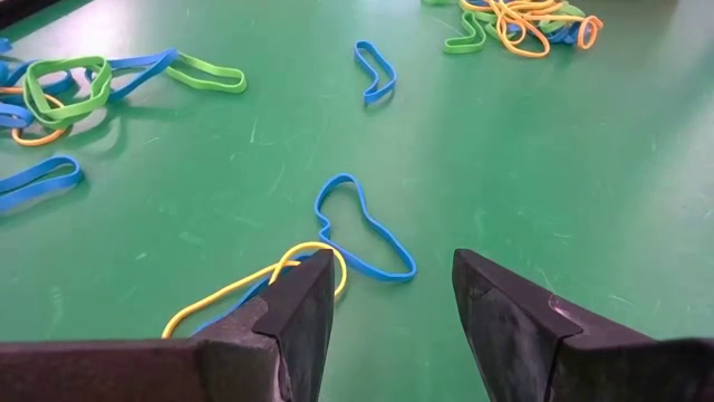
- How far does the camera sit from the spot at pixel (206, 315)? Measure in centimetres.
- 15.9 centimetres
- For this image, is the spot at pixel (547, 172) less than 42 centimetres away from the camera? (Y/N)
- Y
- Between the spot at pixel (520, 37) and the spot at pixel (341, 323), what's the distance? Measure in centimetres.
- 29.1 centimetres
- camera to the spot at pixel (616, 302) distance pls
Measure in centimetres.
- 17.0 centimetres
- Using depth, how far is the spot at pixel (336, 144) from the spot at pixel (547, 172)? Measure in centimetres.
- 13.1 centimetres
